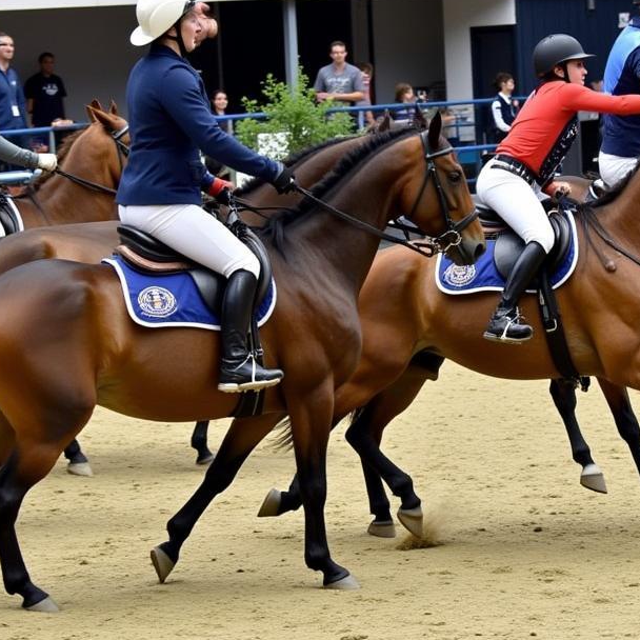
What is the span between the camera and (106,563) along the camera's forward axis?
9.06m

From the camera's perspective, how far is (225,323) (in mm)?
7947

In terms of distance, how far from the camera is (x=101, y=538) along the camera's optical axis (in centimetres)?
970

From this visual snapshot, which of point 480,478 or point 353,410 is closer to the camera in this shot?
point 353,410

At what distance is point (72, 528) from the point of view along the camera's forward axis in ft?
32.8

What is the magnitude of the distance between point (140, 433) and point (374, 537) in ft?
13.8

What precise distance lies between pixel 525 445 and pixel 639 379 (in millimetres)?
3100

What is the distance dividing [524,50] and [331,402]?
1901 cm

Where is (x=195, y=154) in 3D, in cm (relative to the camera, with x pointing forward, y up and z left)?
(811, 73, 55)

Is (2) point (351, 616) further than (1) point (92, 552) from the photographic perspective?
No

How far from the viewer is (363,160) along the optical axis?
8555mm

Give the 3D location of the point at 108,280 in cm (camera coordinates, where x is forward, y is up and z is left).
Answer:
(793, 17, 91)

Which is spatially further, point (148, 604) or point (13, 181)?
point (13, 181)

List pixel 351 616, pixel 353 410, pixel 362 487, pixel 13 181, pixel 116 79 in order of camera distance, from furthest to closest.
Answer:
1. pixel 116 79
2. pixel 13 181
3. pixel 362 487
4. pixel 353 410
5. pixel 351 616

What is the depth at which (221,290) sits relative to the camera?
26.4 ft

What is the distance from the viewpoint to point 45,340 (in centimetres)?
767

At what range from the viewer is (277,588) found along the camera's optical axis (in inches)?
330

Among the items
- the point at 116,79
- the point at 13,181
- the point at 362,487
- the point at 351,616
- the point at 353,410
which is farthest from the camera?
the point at 116,79

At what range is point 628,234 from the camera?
30.8 ft

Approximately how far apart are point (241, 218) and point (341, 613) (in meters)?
2.65

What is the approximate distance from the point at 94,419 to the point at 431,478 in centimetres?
387

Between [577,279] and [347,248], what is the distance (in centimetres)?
141

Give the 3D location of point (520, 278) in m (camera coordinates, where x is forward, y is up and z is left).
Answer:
(9.07, 0.21, -1.00)
